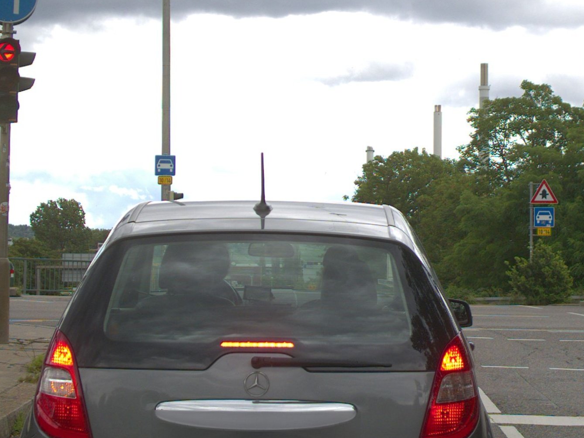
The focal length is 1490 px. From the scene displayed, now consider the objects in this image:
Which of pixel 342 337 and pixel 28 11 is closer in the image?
pixel 342 337

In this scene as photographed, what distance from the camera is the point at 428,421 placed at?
5.09 meters

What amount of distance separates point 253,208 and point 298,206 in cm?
32

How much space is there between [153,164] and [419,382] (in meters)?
38.8

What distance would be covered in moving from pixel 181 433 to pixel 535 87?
2817 inches

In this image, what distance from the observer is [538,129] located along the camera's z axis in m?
72.3

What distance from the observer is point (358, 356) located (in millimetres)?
5404

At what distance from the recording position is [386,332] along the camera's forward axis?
205 inches

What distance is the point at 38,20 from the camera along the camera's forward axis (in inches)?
609

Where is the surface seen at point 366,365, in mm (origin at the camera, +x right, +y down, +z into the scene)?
(260, 511, 5227)

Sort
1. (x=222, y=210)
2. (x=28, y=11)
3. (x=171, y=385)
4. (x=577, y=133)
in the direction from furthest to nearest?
(x=577, y=133) > (x=28, y=11) > (x=222, y=210) > (x=171, y=385)

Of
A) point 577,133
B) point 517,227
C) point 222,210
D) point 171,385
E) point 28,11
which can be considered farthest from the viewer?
point 577,133

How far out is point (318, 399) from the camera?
5091mm

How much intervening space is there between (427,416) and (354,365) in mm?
313

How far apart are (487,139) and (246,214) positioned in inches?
2731

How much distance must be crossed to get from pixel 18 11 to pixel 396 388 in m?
11.1

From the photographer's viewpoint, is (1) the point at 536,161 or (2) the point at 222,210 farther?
(1) the point at 536,161

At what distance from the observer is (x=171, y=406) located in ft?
16.7

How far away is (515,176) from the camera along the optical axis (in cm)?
7291

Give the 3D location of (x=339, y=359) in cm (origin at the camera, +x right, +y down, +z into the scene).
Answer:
(16, 48, 510)

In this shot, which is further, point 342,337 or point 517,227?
point 517,227

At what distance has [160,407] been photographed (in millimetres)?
5086

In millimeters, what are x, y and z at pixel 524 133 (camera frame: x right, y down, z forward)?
(11263, -4084, 71894)
